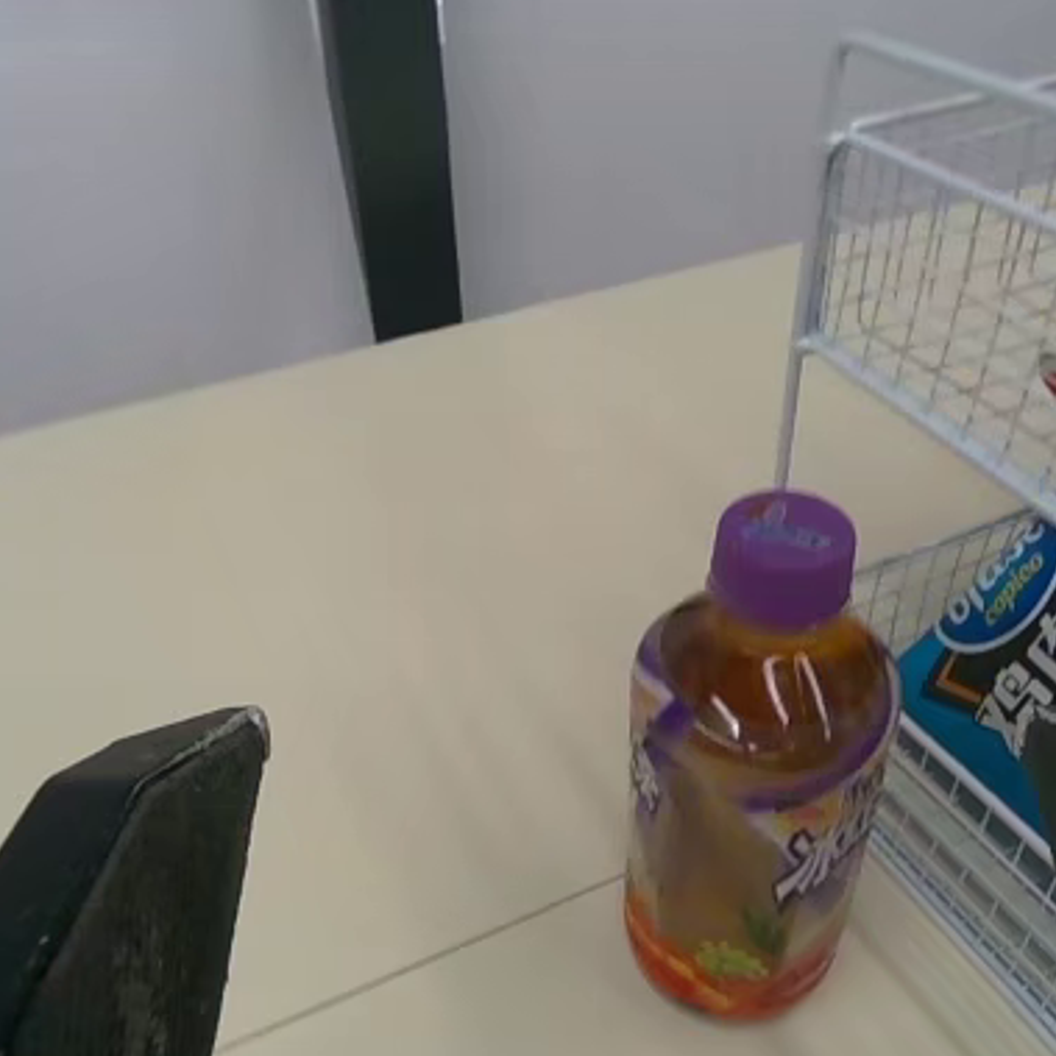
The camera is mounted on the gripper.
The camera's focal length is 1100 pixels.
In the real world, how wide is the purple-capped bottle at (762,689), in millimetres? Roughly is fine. 57 mm.
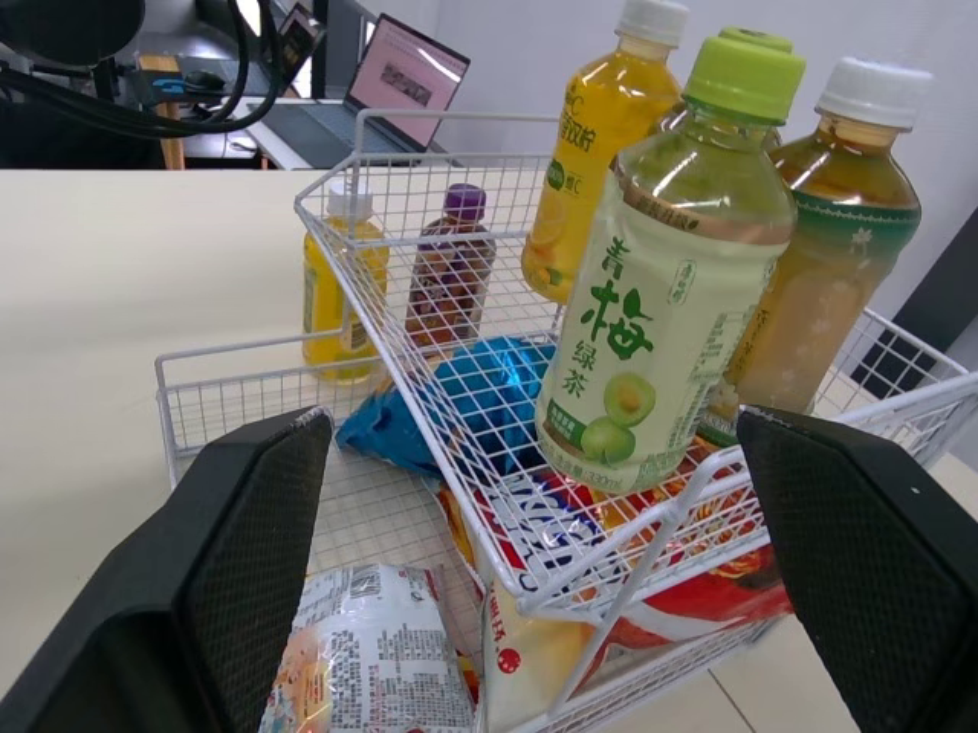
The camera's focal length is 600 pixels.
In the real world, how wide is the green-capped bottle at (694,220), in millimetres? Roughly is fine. 55 mm.
